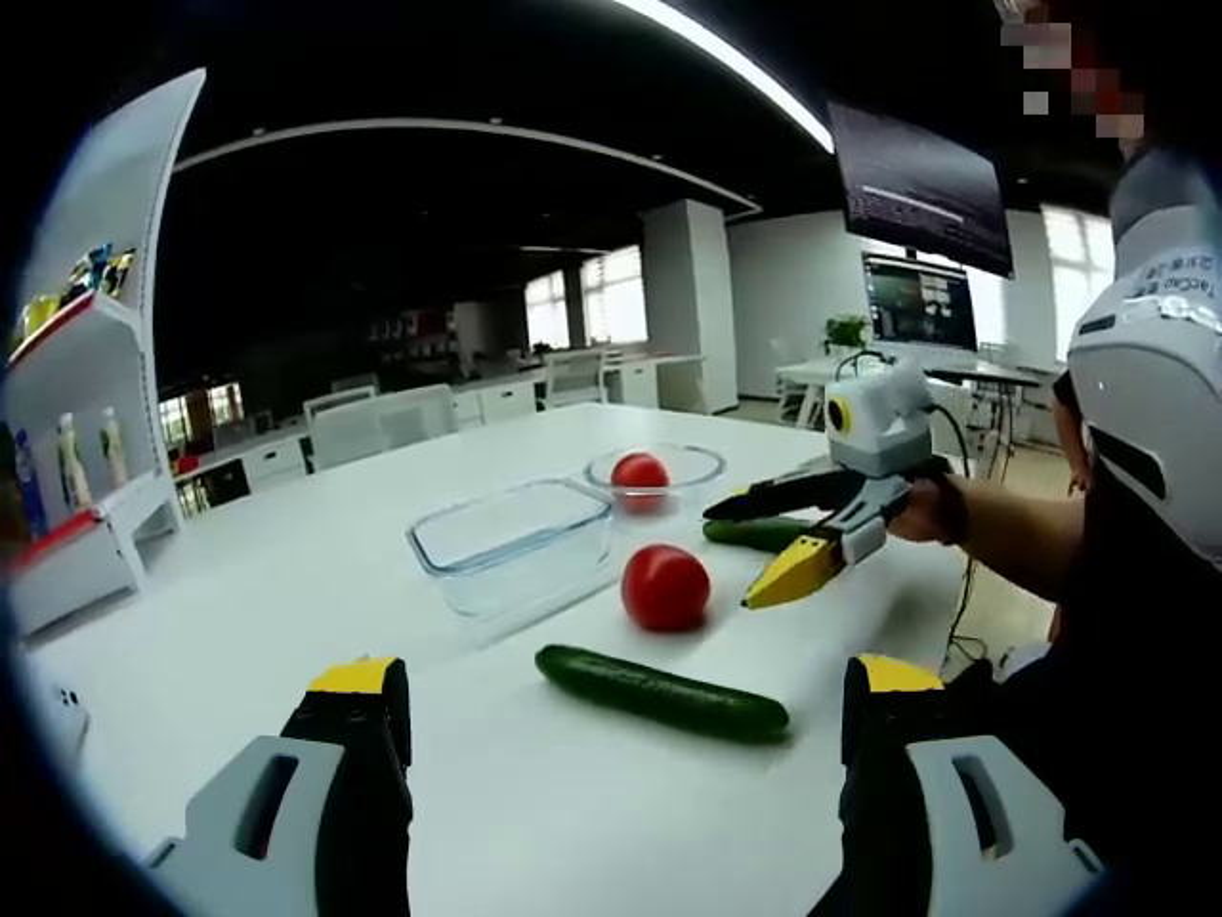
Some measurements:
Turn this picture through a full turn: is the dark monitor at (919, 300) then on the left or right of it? right
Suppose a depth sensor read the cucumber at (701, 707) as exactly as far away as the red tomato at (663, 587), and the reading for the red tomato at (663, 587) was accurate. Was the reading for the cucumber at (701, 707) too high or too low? too high
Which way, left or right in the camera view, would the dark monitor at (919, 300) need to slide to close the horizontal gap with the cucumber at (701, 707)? left
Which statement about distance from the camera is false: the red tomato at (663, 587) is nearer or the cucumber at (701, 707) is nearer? the red tomato is nearer
